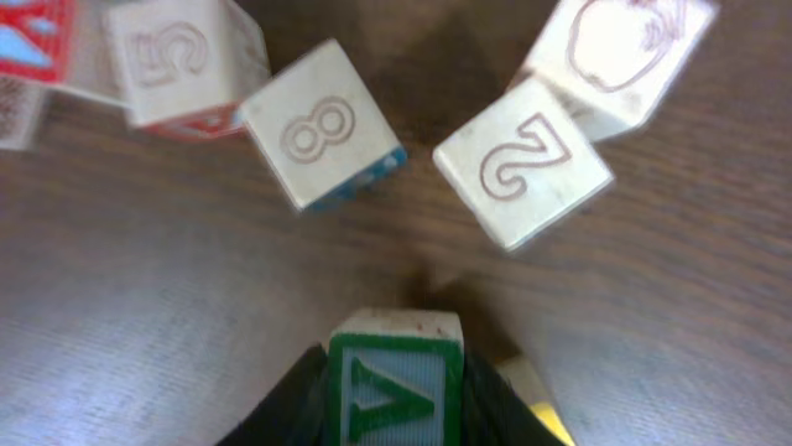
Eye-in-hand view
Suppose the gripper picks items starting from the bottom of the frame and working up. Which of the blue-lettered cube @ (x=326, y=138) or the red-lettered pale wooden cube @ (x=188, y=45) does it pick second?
the red-lettered pale wooden cube
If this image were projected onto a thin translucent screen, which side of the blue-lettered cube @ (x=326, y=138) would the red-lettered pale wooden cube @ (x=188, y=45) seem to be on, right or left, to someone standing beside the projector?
left
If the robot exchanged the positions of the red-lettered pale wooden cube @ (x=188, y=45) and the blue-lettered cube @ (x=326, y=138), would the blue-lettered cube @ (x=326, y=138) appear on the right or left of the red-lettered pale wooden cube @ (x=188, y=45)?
left
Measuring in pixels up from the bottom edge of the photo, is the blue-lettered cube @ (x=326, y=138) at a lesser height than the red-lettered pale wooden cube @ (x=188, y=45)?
yes
